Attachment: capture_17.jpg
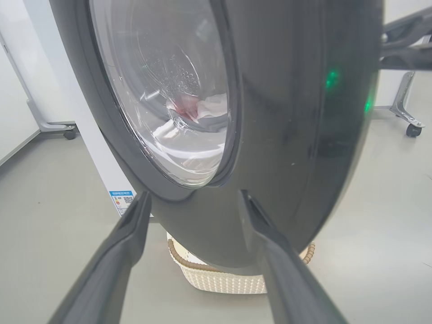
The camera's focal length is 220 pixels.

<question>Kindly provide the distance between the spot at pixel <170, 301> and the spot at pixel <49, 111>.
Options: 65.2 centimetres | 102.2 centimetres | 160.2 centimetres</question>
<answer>102.2 centimetres</answer>
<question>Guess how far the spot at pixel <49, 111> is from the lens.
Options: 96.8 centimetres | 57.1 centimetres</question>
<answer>96.8 centimetres</answer>
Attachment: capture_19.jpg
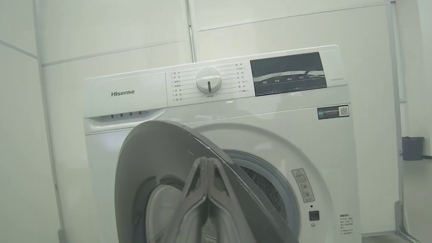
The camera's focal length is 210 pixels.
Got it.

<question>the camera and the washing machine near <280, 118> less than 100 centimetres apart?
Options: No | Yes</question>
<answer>Yes</answer>
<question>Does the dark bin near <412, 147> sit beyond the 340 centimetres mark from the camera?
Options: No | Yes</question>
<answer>No</answer>
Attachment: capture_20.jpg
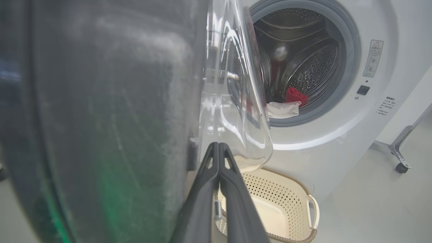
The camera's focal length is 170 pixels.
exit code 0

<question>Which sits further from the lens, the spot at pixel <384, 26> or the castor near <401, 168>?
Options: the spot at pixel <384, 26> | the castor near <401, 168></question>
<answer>the castor near <401, 168></answer>
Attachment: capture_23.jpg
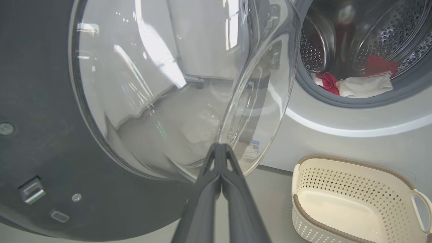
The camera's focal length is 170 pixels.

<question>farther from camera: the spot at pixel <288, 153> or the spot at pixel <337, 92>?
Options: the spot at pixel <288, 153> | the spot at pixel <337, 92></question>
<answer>the spot at pixel <288, 153></answer>
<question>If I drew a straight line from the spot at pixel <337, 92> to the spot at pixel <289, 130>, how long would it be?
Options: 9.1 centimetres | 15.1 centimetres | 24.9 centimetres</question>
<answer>15.1 centimetres</answer>
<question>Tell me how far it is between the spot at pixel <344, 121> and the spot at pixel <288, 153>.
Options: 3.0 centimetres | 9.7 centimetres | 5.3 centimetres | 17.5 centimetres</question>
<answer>17.5 centimetres</answer>
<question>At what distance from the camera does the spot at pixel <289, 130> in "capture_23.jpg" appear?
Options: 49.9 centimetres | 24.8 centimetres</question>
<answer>49.9 centimetres</answer>
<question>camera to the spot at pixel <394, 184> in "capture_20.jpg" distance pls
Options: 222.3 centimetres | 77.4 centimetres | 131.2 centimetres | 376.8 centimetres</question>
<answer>77.4 centimetres</answer>
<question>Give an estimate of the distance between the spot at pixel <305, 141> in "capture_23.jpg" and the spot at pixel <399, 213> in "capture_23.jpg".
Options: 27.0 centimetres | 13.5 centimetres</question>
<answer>27.0 centimetres</answer>
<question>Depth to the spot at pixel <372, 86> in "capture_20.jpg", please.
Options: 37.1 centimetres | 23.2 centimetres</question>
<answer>37.1 centimetres</answer>
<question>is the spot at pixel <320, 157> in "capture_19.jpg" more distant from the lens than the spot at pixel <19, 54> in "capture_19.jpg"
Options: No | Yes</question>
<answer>No</answer>
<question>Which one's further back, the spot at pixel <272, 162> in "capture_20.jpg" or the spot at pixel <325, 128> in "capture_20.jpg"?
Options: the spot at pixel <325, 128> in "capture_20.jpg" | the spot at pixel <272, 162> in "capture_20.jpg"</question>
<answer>the spot at pixel <272, 162> in "capture_20.jpg"</answer>
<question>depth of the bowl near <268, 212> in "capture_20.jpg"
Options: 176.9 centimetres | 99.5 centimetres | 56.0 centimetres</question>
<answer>56.0 centimetres</answer>
